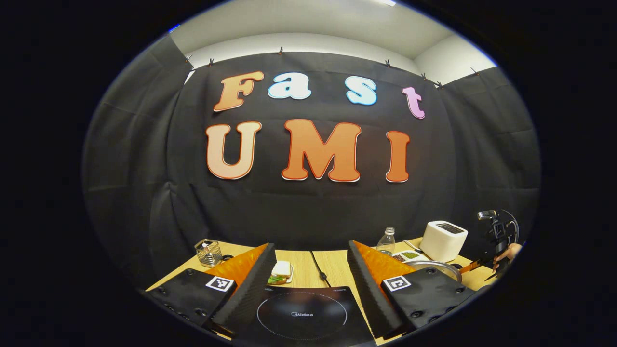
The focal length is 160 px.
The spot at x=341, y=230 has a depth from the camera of 675 millimetres.
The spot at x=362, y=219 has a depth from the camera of 667 millimetres.
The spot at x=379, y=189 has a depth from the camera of 665 millimetres.
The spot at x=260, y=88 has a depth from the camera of 671 millimetres.
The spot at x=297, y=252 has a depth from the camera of 587 millimetres.
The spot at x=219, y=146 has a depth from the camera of 640 millimetres.
